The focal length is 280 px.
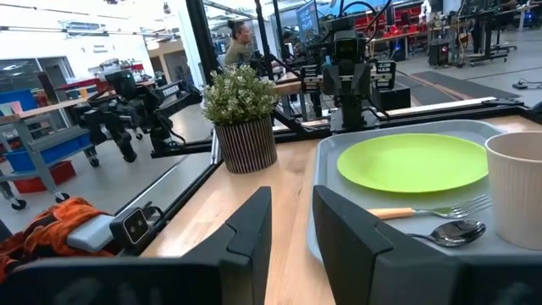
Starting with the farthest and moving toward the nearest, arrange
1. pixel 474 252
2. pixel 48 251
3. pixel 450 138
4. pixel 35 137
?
pixel 35 137
pixel 450 138
pixel 48 251
pixel 474 252

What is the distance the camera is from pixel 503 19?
15.458ft

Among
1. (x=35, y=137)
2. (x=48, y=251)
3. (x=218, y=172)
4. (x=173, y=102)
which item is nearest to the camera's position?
(x=48, y=251)

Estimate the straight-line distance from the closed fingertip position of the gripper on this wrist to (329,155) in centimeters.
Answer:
53.0

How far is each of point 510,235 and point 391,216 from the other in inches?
4.87

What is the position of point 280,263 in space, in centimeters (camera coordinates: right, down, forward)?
(1.2, 13.5, 33.7)

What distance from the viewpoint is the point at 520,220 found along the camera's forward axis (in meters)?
0.282

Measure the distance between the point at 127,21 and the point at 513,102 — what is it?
18.658ft

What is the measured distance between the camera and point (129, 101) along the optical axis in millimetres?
872

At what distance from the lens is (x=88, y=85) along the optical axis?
3.583 metres

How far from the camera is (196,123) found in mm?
1006

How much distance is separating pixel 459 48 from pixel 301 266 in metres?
5.937

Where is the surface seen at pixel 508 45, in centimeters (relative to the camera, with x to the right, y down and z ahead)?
(429.9, -196.0, 492.8)

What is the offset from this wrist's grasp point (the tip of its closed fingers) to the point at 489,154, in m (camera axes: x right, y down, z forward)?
(0.228, -0.017, 0.188)

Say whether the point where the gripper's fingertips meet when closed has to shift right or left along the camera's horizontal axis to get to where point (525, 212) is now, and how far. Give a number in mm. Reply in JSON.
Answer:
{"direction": "right", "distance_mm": 248}

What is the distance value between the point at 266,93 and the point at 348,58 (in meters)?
0.186

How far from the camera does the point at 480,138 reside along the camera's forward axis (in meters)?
0.547

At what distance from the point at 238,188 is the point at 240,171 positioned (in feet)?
0.262

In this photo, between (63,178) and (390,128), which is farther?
(63,178)

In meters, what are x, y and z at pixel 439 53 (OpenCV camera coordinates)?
(3.026, -1.798, 4.906)

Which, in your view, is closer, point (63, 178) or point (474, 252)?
point (474, 252)

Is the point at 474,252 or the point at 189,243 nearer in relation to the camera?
the point at 474,252

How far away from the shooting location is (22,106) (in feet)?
9.059

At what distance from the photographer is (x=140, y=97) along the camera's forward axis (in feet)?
2.920

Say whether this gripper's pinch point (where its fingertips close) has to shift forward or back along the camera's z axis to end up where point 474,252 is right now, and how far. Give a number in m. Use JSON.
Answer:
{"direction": "forward", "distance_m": 0.184}

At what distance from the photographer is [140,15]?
15.854 feet

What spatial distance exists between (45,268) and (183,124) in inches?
39.76
